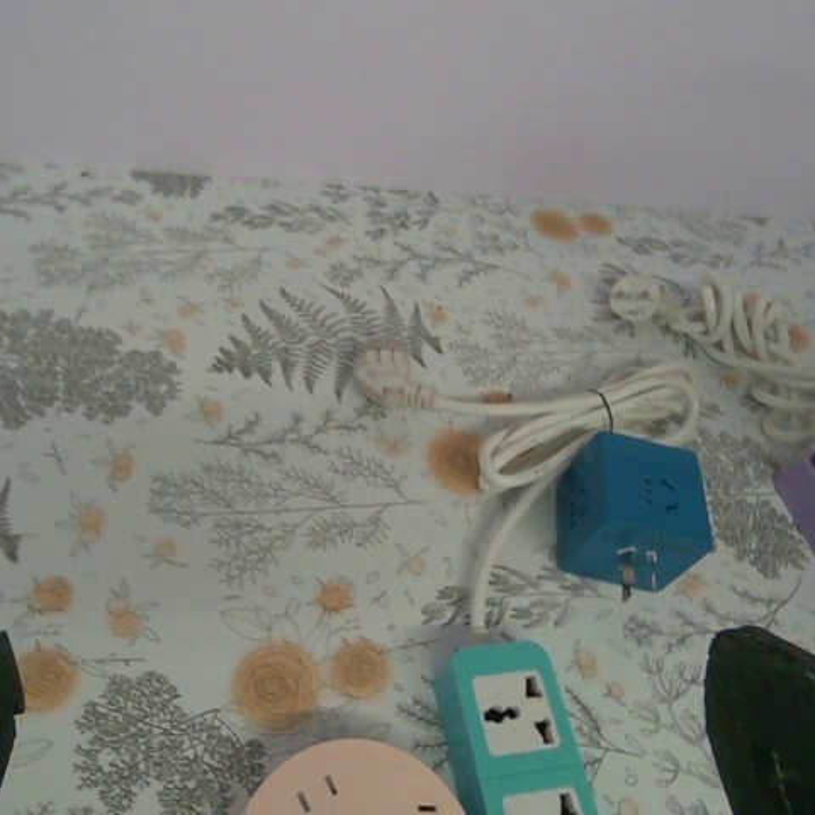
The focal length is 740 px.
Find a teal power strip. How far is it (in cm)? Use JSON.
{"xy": [517, 764], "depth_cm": 31.2}
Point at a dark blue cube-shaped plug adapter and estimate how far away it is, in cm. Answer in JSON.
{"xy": [632, 517], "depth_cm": 36.5}
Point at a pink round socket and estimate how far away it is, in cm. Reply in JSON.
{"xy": [352, 776], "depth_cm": 29.9}
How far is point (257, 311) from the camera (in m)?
0.487
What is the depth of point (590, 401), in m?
0.436
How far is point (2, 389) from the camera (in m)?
0.416
